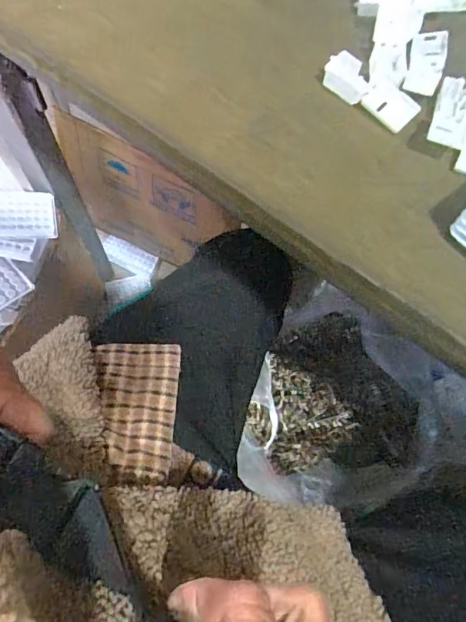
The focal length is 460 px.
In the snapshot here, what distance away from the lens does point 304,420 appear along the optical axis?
747mm

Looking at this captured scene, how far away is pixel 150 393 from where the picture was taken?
0.341 m

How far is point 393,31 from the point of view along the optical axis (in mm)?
275

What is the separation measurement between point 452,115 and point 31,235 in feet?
1.935

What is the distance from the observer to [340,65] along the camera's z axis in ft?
0.858

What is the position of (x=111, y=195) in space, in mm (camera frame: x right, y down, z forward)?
(-241, -229, 924)

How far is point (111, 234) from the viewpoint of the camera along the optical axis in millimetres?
1032

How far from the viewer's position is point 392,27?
27.7 cm

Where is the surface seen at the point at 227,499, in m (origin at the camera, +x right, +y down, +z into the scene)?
(-0.004, 0.121, 0.298)

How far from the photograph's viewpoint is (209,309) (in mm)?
433

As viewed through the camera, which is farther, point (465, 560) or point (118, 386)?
point (465, 560)

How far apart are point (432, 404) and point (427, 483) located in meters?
0.118

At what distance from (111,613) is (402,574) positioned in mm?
574

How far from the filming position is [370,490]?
0.709m

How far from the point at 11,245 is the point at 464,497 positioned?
74.5 cm

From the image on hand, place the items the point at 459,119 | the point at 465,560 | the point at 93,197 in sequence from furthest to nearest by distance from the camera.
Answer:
1. the point at 93,197
2. the point at 465,560
3. the point at 459,119

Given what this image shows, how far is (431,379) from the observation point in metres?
0.713

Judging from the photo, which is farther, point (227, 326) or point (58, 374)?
point (227, 326)

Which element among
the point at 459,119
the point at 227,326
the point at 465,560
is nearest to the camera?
the point at 459,119

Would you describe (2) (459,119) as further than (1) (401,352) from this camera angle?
No

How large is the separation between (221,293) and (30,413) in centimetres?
23.6

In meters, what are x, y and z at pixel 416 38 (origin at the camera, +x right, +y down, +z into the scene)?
(0.111, -0.164, 0.280)

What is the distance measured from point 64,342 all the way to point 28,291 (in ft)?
1.155
